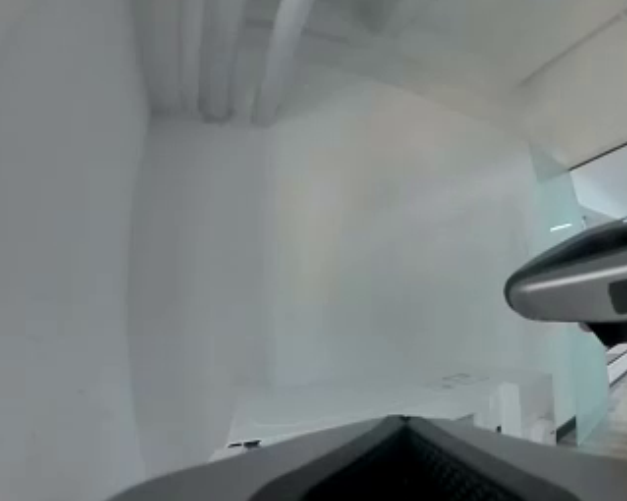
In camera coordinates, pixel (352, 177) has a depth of 56.9 in.
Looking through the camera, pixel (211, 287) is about 46.1 in away.
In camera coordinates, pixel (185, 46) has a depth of 39.0 in.
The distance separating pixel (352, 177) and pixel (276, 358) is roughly 35.5 in.
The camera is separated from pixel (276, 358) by 44.8 in.
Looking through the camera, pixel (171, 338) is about 42.8 in away.
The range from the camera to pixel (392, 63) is 77.0 in.
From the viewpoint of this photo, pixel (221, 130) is 54.0 in away.
